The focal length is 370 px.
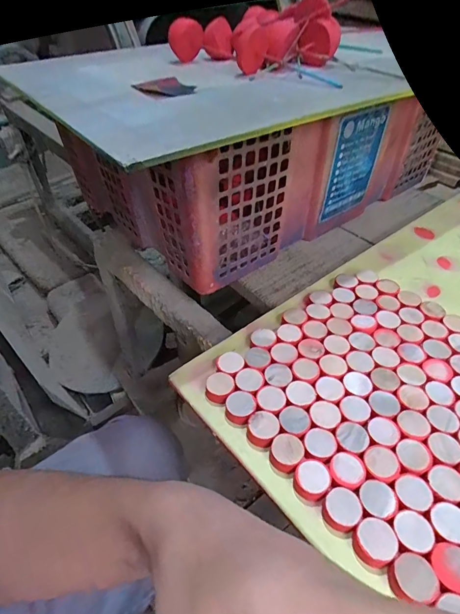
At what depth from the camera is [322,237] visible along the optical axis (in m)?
0.468

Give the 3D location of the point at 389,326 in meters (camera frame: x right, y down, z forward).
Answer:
(0.141, 0.017, 0.329)

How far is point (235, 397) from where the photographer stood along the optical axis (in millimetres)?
276

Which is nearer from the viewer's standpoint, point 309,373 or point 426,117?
point 309,373

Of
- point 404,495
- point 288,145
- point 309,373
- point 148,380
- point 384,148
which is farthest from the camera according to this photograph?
point 148,380

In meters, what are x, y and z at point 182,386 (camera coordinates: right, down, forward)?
(-0.038, 0.064, 0.296)

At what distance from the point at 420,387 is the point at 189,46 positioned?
1.409ft

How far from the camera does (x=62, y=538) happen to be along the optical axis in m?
0.199

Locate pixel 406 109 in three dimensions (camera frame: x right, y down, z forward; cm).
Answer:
(20.4, -22.8, 42.8)

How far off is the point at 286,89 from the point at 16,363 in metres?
0.852

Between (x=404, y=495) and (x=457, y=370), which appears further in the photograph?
(x=457, y=370)

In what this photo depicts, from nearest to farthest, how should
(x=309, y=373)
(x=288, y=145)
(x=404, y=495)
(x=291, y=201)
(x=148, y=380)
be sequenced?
1. (x=404, y=495)
2. (x=309, y=373)
3. (x=288, y=145)
4. (x=291, y=201)
5. (x=148, y=380)

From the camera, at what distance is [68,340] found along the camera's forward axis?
1078mm

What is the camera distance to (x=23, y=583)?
214mm

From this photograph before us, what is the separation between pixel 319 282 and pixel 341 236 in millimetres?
118

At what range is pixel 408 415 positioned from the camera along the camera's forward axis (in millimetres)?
263

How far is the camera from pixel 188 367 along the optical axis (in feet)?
1.024

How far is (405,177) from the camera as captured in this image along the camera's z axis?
20.98 inches

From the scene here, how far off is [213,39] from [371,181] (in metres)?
0.257

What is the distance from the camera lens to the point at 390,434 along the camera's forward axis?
252mm

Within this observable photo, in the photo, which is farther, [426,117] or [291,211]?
[426,117]

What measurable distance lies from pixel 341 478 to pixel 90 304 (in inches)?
38.83

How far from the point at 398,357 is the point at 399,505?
0.119 meters
